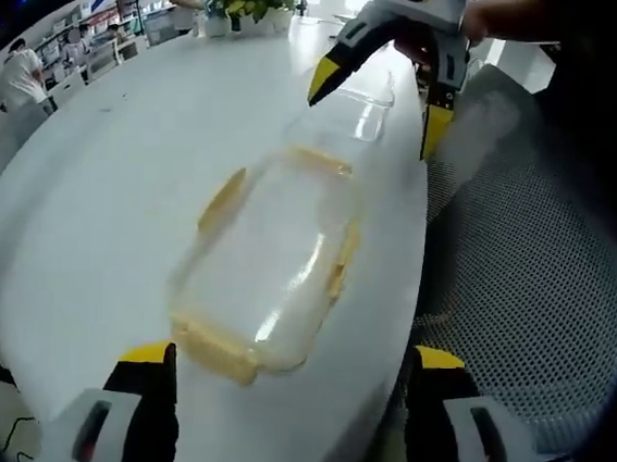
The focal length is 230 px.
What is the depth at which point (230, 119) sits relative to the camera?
0.26 meters

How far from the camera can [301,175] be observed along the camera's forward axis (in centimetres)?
21.5

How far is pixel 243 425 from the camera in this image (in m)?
0.10

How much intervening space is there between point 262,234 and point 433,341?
16.1 cm

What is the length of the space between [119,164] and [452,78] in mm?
364

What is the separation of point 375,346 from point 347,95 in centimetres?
35.7

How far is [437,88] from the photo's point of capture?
5.47 inches

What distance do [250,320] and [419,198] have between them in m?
0.20

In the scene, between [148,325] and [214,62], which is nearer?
[148,325]

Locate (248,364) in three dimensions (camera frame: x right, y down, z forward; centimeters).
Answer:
(-3.7, 8.5, 12.6)

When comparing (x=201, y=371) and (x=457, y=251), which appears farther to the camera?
(x=457, y=251)

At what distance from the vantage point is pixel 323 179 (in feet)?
0.70

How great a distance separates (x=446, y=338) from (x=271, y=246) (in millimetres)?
155

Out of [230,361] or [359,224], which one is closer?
[230,361]

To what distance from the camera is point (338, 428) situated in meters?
0.11

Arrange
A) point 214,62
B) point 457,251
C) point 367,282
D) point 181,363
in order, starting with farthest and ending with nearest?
point 214,62
point 457,251
point 367,282
point 181,363

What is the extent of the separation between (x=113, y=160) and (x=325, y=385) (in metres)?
0.34

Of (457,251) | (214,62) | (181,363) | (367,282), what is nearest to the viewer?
(181,363)

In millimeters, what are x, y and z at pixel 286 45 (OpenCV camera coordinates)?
(-54, -550, 513)

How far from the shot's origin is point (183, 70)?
1.258ft

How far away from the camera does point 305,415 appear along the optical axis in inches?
4.41

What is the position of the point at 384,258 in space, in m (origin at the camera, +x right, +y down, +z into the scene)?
(0.062, 0.021, 0.178)

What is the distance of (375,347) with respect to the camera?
141mm
